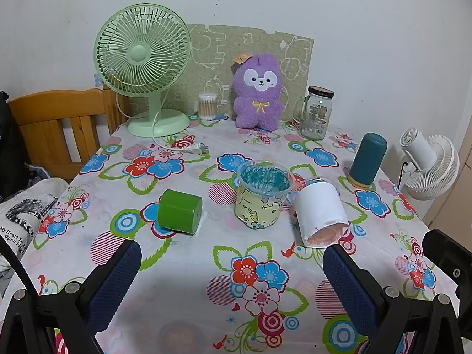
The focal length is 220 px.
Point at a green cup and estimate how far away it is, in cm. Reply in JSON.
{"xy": [180, 212], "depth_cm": 26.1}
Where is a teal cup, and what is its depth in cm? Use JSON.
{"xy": [368, 161], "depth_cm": 37.1}
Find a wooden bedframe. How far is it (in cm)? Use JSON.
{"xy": [58, 123], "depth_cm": 61.4}
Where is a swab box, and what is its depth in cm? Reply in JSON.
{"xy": [208, 106], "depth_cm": 60.6}
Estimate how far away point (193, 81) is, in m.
0.612
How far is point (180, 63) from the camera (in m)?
0.424
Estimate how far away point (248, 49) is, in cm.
56.3
